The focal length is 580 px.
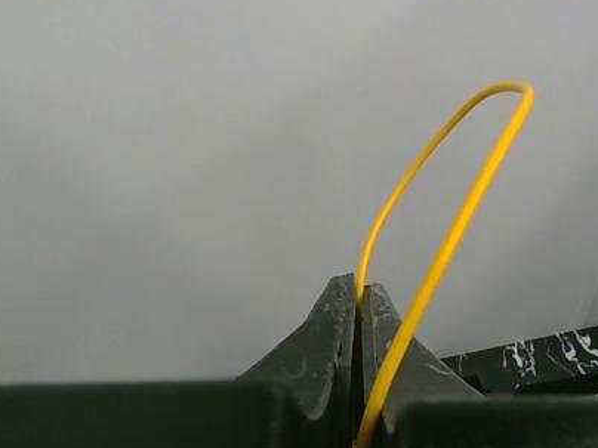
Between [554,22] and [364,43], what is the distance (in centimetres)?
18.9

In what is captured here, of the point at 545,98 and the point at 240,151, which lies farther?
the point at 545,98

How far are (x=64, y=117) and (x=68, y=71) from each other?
0.130 feet

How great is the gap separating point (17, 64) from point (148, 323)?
0.991 feet

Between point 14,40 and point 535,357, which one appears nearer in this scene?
point 14,40

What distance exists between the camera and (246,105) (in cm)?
50.3

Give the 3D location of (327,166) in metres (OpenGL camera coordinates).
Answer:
(0.029, 0.056, -0.565)

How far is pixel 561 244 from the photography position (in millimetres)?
731

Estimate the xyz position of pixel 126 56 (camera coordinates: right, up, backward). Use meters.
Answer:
(-0.129, 0.127, -0.455)

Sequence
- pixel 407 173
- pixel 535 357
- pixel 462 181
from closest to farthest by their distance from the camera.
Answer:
1. pixel 407 173
2. pixel 462 181
3. pixel 535 357

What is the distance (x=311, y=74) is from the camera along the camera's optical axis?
49.9 centimetres

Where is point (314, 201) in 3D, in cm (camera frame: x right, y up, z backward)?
(1.7, 2.3, -58.8)

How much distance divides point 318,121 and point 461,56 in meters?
0.145

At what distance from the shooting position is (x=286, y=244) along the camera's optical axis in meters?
0.616

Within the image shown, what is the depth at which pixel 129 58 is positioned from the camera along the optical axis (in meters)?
0.456

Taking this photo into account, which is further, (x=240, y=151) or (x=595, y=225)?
(x=595, y=225)

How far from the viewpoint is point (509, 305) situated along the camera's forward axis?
79.2 cm

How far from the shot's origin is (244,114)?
50.8 cm

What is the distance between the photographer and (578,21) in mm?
523

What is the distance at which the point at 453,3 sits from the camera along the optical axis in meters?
0.485

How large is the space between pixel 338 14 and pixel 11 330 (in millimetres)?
440

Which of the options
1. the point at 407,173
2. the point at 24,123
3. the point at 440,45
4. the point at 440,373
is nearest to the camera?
the point at 440,373

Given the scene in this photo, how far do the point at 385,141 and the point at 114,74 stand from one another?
0.248m
